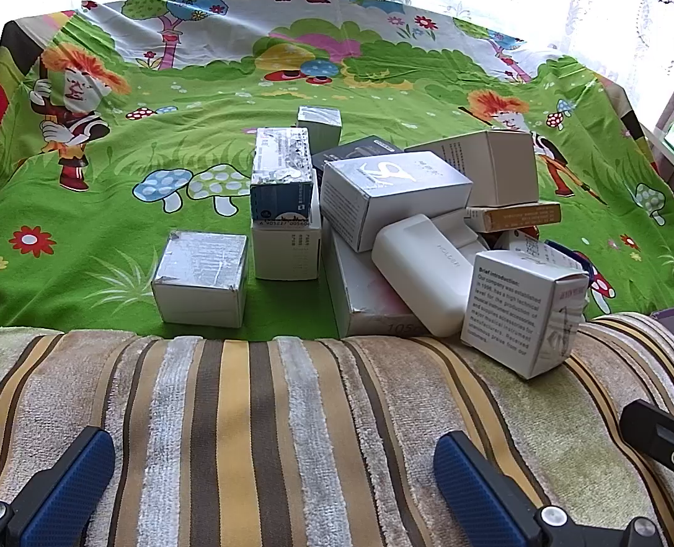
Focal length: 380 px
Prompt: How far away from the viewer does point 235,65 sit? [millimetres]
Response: It's about 486 millimetres away.

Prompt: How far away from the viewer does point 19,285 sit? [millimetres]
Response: It's about 174 millimetres away.

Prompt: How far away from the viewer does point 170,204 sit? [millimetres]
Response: It's about 270 millimetres away.

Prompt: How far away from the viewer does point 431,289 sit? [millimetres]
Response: It's about 173 millimetres away.

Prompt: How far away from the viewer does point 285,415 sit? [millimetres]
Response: It's about 109 millimetres away.

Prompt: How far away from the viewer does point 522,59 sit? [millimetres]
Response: It's about 600 millimetres away.

